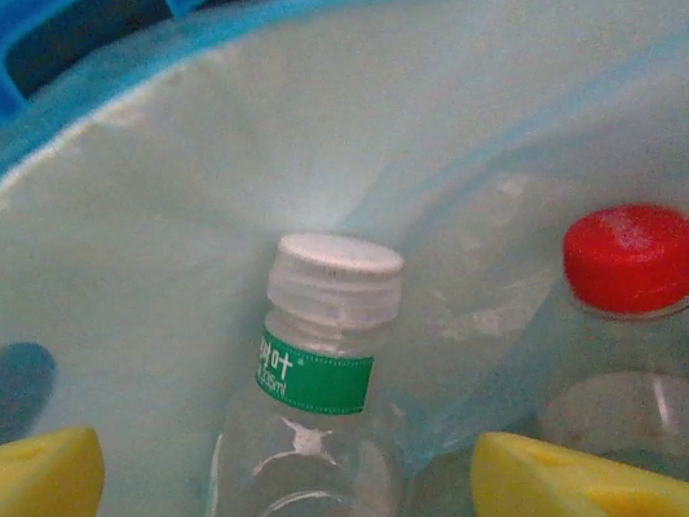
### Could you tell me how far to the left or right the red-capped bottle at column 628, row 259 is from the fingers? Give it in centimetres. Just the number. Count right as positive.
8.1

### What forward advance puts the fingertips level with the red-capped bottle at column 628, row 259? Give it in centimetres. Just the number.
4.0

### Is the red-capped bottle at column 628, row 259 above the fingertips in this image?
yes

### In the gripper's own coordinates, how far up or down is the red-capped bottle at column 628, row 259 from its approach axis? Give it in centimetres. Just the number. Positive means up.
2.3

